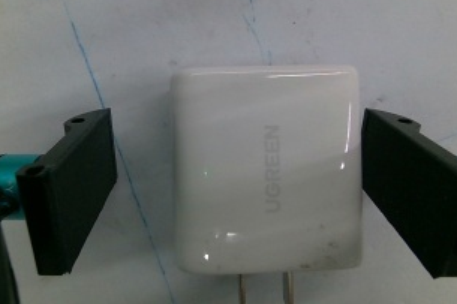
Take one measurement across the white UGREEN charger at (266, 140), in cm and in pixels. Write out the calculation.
Physical size: about 4.9 cm
Edges: (265, 66), (270, 271)
Apparent size = sqrt((270 - 265)^2 + (271 - 66)^2) = 205 px
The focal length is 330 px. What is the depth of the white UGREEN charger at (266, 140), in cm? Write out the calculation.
Depth = focal length * physical size / apparent size = 330 * 4.9 / 205 = 7.9 cm
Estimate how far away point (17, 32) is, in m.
0.101
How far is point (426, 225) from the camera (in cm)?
6.6
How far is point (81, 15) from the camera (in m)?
0.101
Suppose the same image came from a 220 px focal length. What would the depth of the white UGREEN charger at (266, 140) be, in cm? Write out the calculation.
Depth = focal length * physical size / apparent size = 220 * 4.9 / 205 = 5.3 cm
